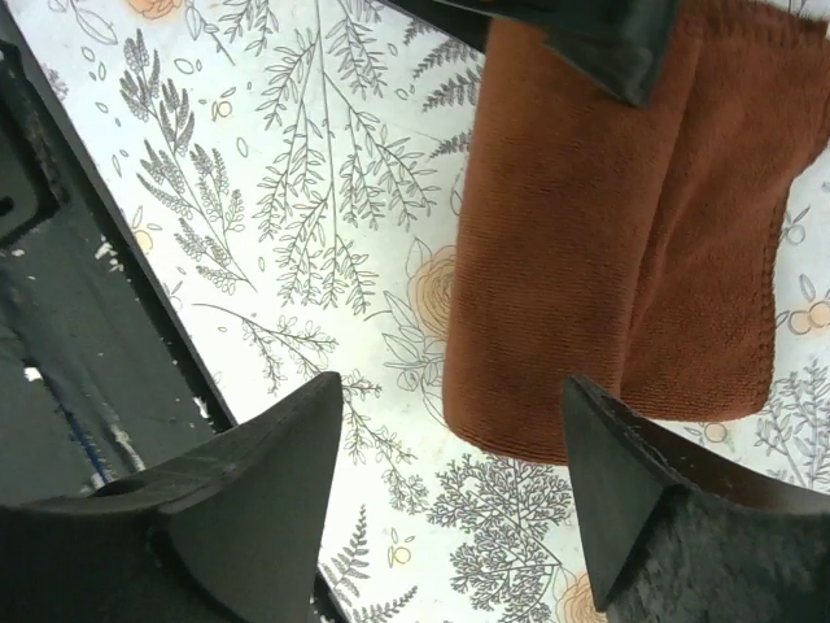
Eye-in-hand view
Sideways adjustment for the brown towel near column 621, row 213? Answer in a sentence.
=> The off-center distance of the brown towel from the gripper centerline is 5.0 centimeters to the right.
From the tips of the fingers, how far forward along the approach axis is the brown towel? Answer in a sentence.
=> The remaining forward travel before the fingers are even with the brown towel is 4.6 centimeters.
